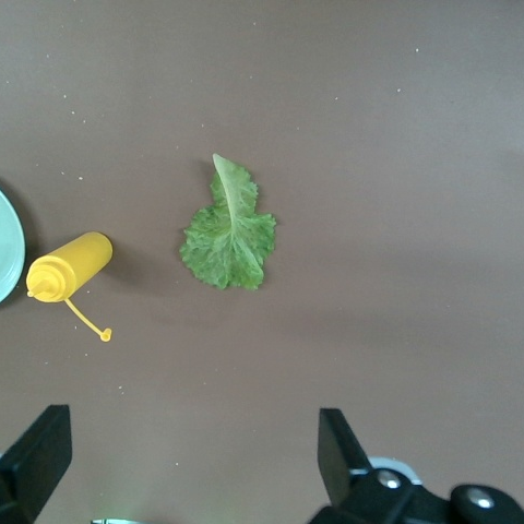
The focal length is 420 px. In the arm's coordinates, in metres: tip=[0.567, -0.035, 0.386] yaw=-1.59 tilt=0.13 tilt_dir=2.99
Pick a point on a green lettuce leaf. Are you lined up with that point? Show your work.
Green lettuce leaf: pixel (229, 239)
Where the gripper would land: (220, 240)
Gap right in the image ≈ 0.012 m
Gap up in the image ≈ 0.000 m
Image right, in the arm's axes = (cos(yaw), sin(yaw)) = (cos(-1.59), sin(-1.59)) = (-0.019, -1.000)
Image up, in the arm's axes = (-sin(yaw), cos(yaw)) = (1.000, -0.019)
Move = gap right × image right + gap up × image up = 0.012 × (-0.019, -1.000) + 0.000 × (1.000, -0.019) = (0.000, -0.012) m
Goal = tip + move = (0.567, -0.035) + (0.000, -0.012) = (0.567, -0.047) m
Length of the move = √(0.000² + (-0.012)²) = 0.012 m
Lined up (within 0.02 m)? 0.012 < 0.02, so yes
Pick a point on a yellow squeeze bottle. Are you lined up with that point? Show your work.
Yellow squeeze bottle: pixel (57, 273)
Where the gripper would land: (220, 240)
Gap right in the image ≈ -0.153 m
Gap up in the image ≈ -0.007 m
Image right, in the arm's axes = (cos(yaw), sin(yaw)) = (cos(-1.59), sin(-1.59)) = (-0.019, -1.000)
Image up, in the arm's axes = (-sin(yaw), cos(yaw)) = (1.000, -0.019)
Move = gap right × image right + gap up × image up = -0.153 × (-0.019, -1.000) + (-0.007) × (1.000, -0.019) = (-0.004, 0.153) m
Goal = tip + move = (0.567, -0.035) + (-0.004, 0.153) = (0.563, 0.118) m
Length of the move = √((-0.004)² + 0.153²) = 0.153 m
Lined up (within 0.02 m)? 0.153 ≥ 0.02, so no
